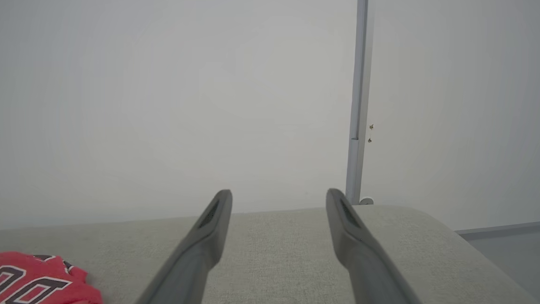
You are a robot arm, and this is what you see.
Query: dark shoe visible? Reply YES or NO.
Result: NO.
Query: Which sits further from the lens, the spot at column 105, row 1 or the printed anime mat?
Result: Printed anime mat not visible.
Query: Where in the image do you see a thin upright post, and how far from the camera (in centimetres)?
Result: column 360, row 94, 63.2 cm
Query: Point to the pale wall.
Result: column 161, row 81
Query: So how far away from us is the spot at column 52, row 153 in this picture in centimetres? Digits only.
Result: 54.1
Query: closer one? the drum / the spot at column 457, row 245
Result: Not in view.
